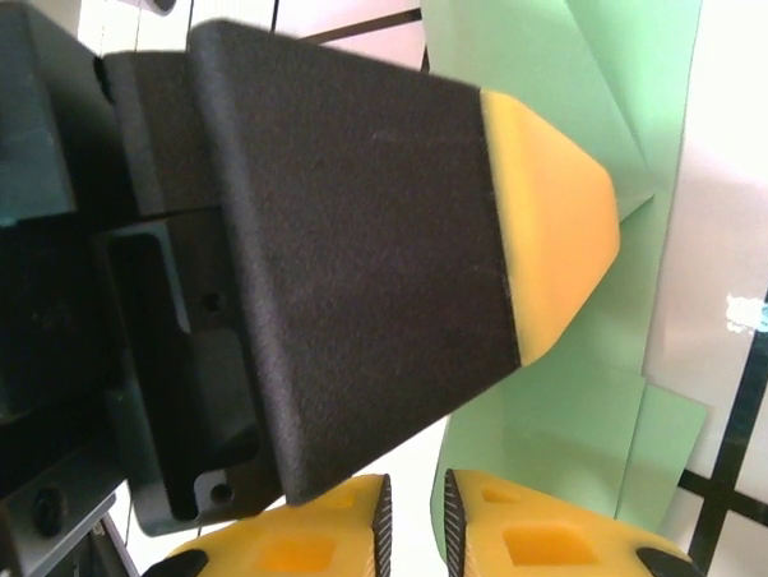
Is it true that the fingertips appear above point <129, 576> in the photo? Yes
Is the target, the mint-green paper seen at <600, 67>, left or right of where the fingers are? Right
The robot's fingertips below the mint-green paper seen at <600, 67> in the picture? Yes
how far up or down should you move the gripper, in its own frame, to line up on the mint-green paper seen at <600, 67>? Up by 71 millimetres
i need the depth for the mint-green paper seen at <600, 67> Around 110 millimetres
